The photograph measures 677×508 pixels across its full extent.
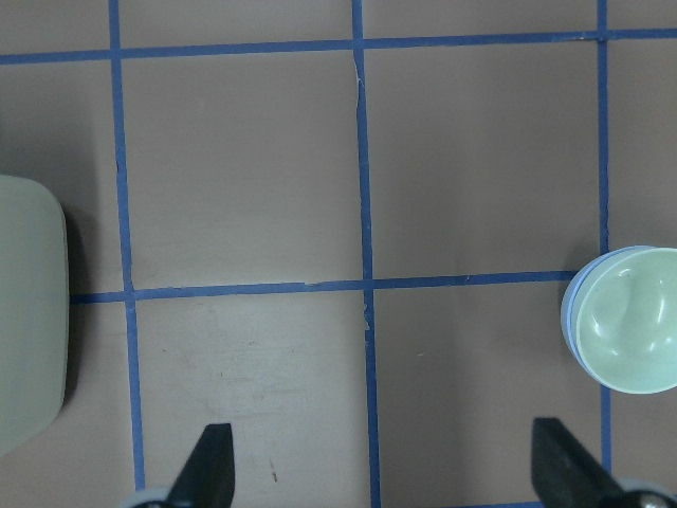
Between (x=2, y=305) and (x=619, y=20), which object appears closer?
(x=2, y=305)

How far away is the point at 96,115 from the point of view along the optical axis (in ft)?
1.571

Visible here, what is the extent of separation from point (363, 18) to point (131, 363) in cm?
41.4

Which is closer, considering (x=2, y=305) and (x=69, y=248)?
(x=2, y=305)

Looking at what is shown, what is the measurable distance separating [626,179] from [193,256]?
439 mm

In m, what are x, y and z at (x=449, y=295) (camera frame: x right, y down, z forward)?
(0.103, 0.044, 0.502)

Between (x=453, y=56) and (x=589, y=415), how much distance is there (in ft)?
1.289

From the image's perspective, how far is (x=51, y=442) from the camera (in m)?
0.517

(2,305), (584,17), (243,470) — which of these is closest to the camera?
(2,305)

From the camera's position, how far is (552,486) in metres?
0.131

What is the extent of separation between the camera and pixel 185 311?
0.503m

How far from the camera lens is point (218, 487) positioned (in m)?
0.129

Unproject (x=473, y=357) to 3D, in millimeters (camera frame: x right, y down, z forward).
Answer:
(130, 108, 509)

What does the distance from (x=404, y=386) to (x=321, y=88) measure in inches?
12.26

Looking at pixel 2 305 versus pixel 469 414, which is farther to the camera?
pixel 469 414

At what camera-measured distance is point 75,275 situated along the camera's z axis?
496 millimetres

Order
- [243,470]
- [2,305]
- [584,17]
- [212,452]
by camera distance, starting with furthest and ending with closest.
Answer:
[243,470]
[584,17]
[2,305]
[212,452]

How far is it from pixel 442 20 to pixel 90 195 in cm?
38.2

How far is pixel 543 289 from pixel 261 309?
28.7cm

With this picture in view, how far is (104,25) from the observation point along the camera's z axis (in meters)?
0.470

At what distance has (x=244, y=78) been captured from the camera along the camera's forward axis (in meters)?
0.477

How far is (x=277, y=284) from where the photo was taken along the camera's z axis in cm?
49.9

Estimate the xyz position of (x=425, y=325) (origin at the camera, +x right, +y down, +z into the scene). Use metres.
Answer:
(0.080, 0.075, 0.505)
